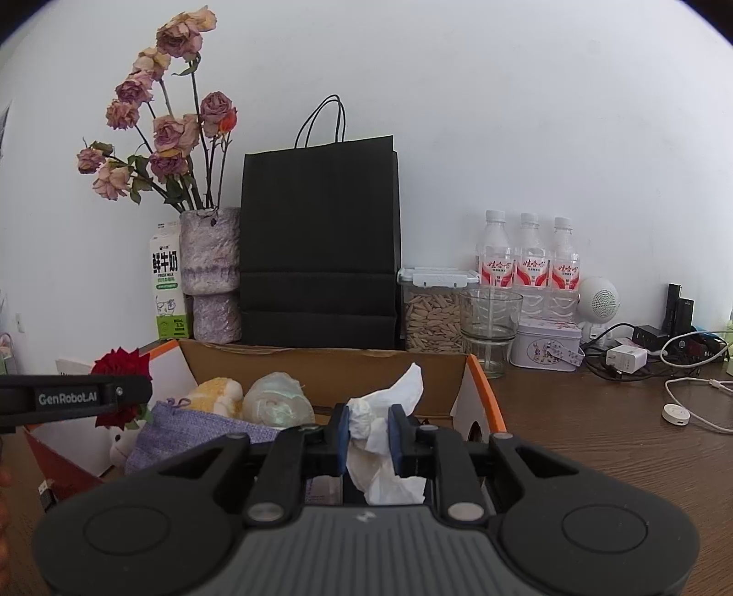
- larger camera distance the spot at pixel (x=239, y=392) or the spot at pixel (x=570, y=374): the spot at pixel (x=570, y=374)
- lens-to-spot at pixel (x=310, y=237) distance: 495 mm
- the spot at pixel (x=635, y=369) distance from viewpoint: 404 mm
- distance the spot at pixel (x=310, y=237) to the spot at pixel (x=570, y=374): 436 mm
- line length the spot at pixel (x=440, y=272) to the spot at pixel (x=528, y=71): 447 mm
